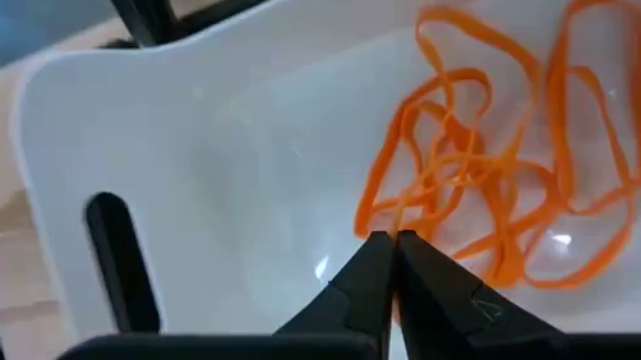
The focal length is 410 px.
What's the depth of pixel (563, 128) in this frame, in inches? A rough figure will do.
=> 6 in.
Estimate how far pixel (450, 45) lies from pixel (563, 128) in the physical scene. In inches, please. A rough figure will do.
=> 2 in.
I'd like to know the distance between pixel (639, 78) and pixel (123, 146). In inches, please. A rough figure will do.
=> 7 in.
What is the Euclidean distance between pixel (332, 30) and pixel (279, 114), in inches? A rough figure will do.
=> 2 in.
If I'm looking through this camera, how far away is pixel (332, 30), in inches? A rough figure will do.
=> 6 in.
